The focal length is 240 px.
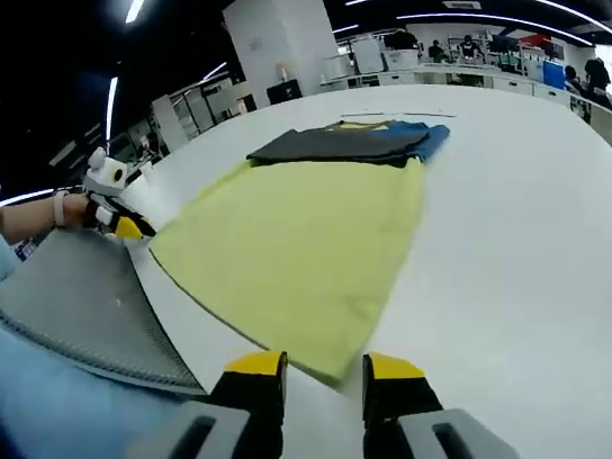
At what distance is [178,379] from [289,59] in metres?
3.121

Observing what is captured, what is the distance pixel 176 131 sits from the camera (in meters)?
5.129

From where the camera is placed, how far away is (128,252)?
1.152 ft

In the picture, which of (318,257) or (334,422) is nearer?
(334,422)

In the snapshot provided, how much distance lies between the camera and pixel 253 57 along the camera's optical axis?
2602mm

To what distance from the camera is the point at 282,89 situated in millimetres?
2515

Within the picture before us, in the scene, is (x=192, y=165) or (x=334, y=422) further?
(x=192, y=165)

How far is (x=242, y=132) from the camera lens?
2.757ft

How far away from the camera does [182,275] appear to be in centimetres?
22.9

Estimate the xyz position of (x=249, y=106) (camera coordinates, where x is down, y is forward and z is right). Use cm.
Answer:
(-200.5, 341.6, -94.3)

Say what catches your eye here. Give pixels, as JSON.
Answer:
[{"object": "light blue sleeve", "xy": [16, 404]}]

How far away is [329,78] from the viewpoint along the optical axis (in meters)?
2.415

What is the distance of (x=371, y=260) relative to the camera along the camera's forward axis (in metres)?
0.165

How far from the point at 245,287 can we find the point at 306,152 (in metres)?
0.262

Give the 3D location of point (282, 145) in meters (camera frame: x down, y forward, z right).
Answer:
(-0.162, 0.439, -0.046)

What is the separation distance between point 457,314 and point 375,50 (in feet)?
8.605

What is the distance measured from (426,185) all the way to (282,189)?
0.572 ft

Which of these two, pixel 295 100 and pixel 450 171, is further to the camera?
pixel 295 100
